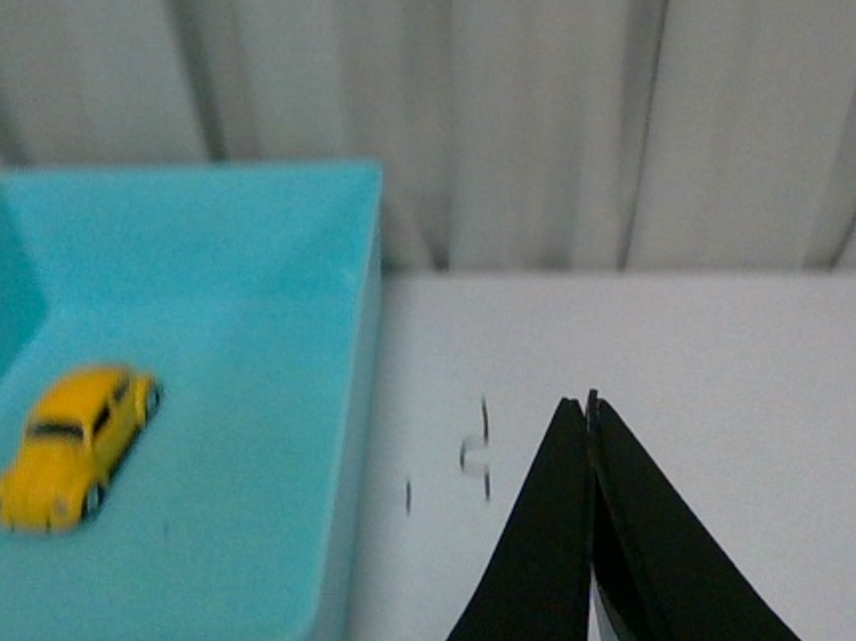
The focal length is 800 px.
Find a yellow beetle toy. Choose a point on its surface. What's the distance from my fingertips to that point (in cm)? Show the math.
Where the fingertips would meet: at (566, 404), depth ≈ 10.2 cm
Yellow beetle toy: at (76, 446), depth ≈ 39.0 cm
Forward = object depth - fingertip depth = 39.0 - 10.2 = 28.8 cm
Right of the fingertips ≈ -21.7 cm
Down from the fingertips ≈ 8.3 cm
Total distance = √(forward² + right² + down²) = √(28.8² + (-21.7)² + 8.3²) = 37.0 cm
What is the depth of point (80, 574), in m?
0.366
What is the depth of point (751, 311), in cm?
54.3
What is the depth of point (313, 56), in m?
0.475
